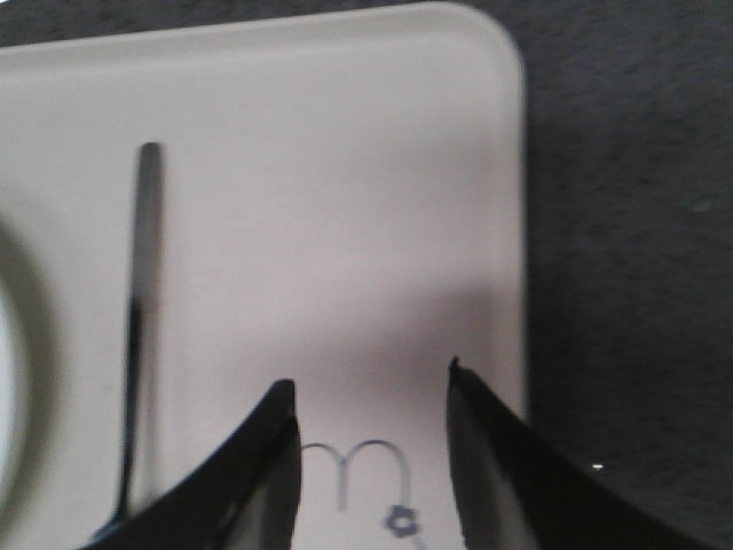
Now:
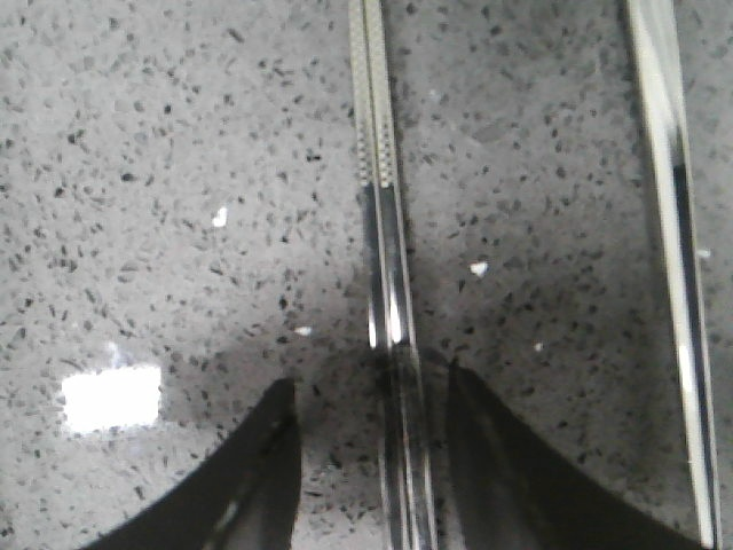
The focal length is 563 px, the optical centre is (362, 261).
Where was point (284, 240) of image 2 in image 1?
out of view
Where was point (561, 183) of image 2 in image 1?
out of view
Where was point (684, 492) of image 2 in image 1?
out of view
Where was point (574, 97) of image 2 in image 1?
out of view
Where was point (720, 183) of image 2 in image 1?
out of view
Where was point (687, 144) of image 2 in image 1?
out of view
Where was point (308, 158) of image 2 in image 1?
out of view
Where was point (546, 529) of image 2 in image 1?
on the gripper
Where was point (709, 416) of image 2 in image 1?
out of view
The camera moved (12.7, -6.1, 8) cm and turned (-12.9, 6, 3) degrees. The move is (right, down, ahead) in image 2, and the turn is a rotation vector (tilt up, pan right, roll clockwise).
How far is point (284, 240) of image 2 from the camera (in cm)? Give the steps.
Same point in image 1: out of view, so can't triangulate
Estimated depth ≈ 12.5 cm
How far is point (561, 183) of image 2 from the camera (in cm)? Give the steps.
Same point in image 1: out of view, so can't triangulate
Estimated depth ≈ 12.4 cm
